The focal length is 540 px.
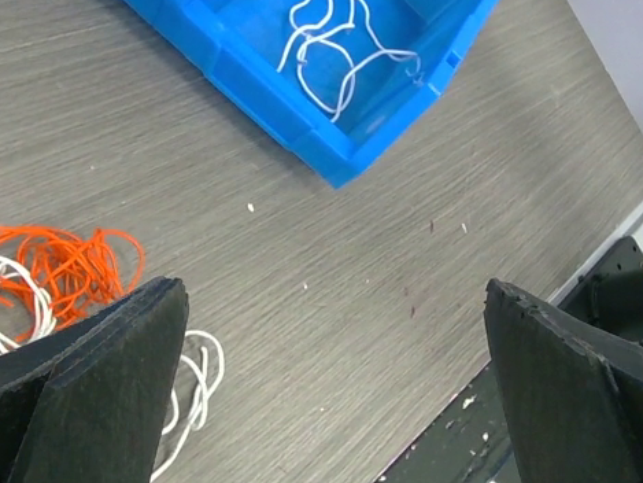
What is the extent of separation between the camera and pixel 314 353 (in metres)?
0.345

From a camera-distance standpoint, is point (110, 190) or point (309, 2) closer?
point (110, 190)

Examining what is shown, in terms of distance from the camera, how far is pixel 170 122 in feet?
1.108

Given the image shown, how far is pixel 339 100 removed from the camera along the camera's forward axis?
1.283 ft

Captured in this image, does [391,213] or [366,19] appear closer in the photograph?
[391,213]

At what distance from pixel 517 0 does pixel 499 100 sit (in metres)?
0.150

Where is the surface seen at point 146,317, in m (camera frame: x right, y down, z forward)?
(-0.038, 0.017, 0.120)

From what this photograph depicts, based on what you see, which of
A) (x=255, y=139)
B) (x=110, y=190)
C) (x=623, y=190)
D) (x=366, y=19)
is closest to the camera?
(x=110, y=190)

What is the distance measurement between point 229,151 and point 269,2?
12.8 cm

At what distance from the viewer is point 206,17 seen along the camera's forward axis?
0.304 metres

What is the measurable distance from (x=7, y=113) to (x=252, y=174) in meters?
0.141

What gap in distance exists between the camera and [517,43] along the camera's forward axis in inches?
21.60

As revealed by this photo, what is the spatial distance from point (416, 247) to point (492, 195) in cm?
10.7

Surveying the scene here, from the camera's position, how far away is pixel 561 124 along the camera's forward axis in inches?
21.58

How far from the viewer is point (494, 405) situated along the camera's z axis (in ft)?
1.327

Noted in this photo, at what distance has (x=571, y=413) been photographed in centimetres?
9.3

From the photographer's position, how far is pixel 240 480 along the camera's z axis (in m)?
0.303

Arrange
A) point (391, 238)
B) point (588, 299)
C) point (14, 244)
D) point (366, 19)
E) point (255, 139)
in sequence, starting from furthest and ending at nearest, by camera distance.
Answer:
1. point (588, 299)
2. point (366, 19)
3. point (391, 238)
4. point (255, 139)
5. point (14, 244)

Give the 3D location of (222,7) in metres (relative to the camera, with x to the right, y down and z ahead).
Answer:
(-0.069, -0.163, 0.373)

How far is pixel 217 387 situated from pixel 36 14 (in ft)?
0.788

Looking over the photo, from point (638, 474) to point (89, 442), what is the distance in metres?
0.086

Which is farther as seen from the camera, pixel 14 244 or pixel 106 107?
pixel 106 107

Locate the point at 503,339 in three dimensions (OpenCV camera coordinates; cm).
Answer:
(4.5, 2.4, 13.0)
